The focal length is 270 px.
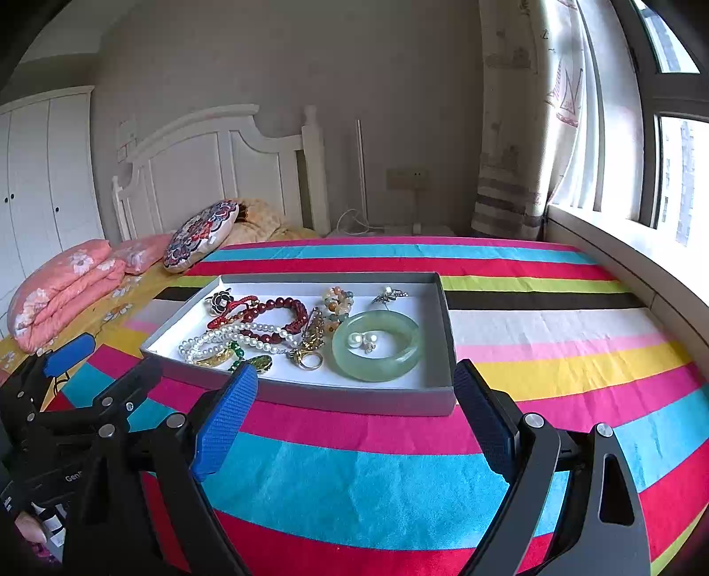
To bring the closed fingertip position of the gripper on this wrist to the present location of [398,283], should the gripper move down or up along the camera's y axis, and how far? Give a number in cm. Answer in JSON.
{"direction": "up", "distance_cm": 4.8}

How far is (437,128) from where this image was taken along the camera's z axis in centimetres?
91.7

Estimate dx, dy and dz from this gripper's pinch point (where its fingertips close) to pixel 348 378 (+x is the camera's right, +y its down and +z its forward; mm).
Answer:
(-8, 31, 83)

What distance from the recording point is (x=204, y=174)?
112.4cm

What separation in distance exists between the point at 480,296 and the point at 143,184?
182.6 centimetres

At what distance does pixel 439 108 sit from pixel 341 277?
971mm

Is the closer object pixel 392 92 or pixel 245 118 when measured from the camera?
pixel 392 92

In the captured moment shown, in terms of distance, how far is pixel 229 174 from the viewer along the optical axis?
1114 mm

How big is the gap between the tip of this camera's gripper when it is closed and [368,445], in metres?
0.069

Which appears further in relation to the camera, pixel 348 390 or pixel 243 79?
pixel 243 79

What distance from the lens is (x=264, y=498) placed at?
0.406ft

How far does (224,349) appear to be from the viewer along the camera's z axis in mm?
234

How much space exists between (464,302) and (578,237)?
405 millimetres

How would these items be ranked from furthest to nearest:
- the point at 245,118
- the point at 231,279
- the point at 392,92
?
the point at 245,118 > the point at 392,92 > the point at 231,279

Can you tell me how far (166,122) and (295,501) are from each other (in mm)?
1744

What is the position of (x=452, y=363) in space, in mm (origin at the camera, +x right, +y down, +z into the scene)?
(70, 51, 186)

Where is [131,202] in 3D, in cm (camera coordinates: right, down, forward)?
(-147.4, -59.6, 126.5)

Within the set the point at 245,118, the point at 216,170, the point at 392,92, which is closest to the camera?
the point at 392,92

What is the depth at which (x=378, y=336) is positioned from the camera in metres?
0.252

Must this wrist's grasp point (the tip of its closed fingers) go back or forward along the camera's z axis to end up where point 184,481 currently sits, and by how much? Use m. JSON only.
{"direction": "back", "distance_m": 0.084}

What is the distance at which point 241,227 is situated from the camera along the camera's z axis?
0.980 m

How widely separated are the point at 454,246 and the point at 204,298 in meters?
0.412

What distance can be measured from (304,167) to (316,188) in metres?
0.115

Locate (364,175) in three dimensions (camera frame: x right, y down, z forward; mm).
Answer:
(32, -476, 1033)

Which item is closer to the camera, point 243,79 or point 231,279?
point 231,279

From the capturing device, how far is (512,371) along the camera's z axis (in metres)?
0.198

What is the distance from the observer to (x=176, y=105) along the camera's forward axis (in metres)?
0.975
